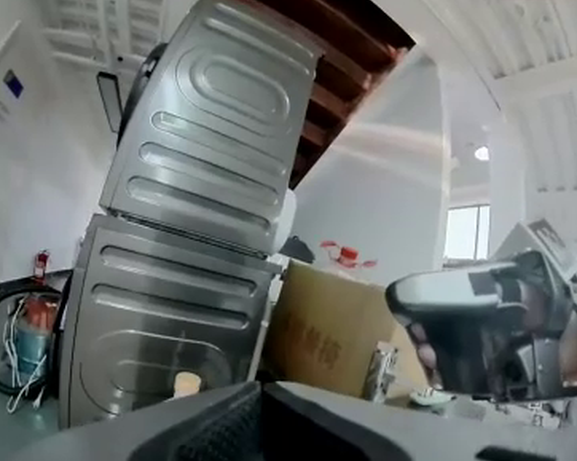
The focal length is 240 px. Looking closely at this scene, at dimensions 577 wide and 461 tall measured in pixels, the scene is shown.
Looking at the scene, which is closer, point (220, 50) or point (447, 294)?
point (447, 294)

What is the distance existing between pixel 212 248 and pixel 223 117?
0.367m

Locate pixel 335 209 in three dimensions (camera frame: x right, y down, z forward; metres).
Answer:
(0.349, -0.157, 1.801)

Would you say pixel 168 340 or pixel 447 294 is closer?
pixel 447 294

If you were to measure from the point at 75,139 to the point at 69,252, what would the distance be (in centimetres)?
170.6

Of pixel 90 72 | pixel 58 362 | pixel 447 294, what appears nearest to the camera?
pixel 447 294

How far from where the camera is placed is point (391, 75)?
1.697 meters

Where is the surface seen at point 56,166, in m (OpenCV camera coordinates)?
(-2.666, -0.870, 2.099)

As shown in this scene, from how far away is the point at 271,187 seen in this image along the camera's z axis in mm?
705

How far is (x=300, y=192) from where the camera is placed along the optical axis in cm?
229.4

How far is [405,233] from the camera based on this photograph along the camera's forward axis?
1260 mm

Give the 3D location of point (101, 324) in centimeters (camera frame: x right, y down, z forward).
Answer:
(-44.5, 21.2, 44.3)

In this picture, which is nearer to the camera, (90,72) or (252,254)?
(252,254)

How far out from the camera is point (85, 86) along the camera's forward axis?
195.3 cm

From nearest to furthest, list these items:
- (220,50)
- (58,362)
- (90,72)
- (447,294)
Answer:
(447,294), (58,362), (220,50), (90,72)

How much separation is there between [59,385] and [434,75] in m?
2.282

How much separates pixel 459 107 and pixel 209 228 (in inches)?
81.40

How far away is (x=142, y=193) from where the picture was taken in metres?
0.523

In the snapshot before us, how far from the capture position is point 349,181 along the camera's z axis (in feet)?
5.794

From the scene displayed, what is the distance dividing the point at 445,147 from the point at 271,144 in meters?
1.066

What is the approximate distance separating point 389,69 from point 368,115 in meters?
0.380

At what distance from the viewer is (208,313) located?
58.2 centimetres

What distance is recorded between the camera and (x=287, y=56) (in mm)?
772
